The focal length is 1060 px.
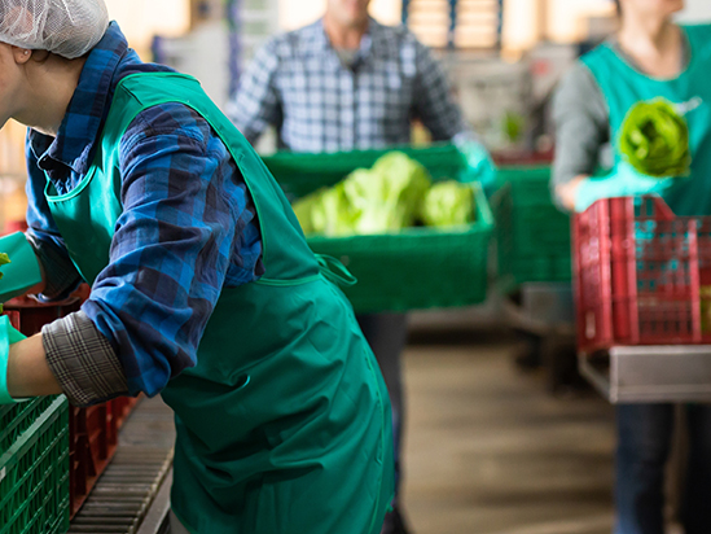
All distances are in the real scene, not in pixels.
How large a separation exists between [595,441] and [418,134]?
16.5ft

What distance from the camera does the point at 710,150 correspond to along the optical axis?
275cm

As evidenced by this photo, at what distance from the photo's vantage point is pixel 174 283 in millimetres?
1113

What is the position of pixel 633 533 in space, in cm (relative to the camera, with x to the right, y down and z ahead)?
(72, 69, 281)

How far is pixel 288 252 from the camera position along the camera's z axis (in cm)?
137

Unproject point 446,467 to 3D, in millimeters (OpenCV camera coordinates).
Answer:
(368, 818, 4395)

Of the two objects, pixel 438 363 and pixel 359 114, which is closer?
pixel 359 114

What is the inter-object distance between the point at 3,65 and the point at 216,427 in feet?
1.79

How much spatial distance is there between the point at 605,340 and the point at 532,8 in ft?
26.5

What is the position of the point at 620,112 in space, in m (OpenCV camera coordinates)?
(0.69, -0.40, 2.78)

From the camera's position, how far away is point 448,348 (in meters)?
6.90

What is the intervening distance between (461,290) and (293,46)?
1105mm

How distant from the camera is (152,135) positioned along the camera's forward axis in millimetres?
1192

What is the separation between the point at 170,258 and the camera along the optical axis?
111 centimetres

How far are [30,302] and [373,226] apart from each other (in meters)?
1.31

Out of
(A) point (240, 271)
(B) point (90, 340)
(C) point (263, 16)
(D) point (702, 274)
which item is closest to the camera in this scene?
(B) point (90, 340)

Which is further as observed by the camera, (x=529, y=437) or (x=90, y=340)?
(x=529, y=437)

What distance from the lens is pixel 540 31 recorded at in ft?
32.7

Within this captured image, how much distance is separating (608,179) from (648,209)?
208 mm

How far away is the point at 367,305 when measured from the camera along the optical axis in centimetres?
271

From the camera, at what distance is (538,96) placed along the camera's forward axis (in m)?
6.93

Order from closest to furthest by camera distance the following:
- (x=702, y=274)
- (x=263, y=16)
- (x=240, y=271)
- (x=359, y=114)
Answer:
(x=240, y=271) → (x=702, y=274) → (x=359, y=114) → (x=263, y=16)

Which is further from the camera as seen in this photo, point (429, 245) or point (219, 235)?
point (429, 245)
